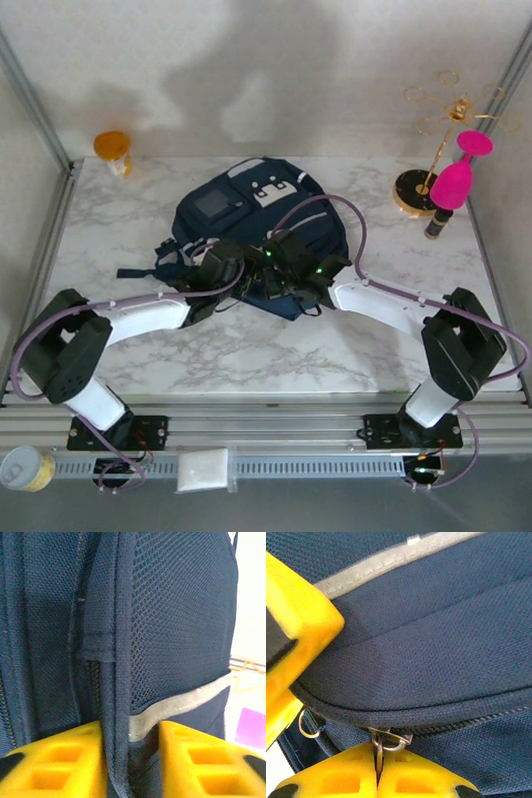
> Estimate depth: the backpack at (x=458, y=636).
8.1 cm
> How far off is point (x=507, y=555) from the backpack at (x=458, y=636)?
3.1 cm
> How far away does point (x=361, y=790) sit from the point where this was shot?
6.1 cm
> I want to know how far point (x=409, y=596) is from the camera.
8.5 cm
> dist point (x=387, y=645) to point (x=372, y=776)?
4.1 cm
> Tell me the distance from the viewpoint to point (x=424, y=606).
8.4 cm
